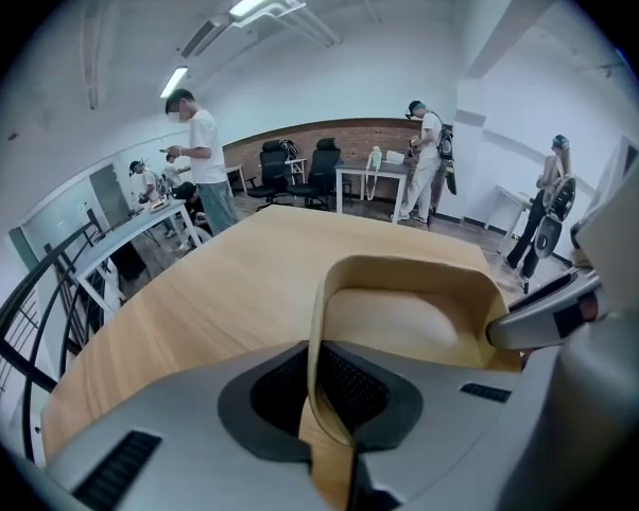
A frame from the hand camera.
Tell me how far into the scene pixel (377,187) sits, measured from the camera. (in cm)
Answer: Somewhere near 252.8 centimeters.
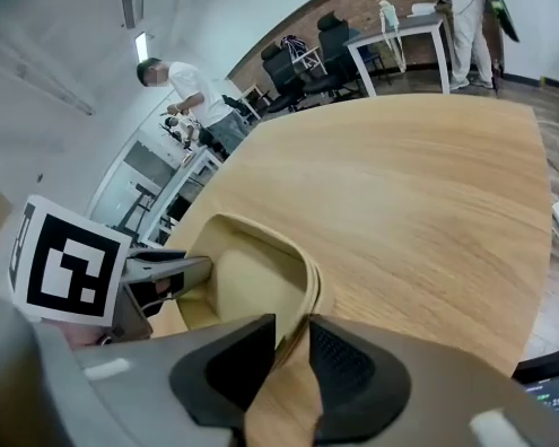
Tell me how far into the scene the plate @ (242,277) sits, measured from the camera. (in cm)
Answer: Somewhere near 15.8 centimeters.
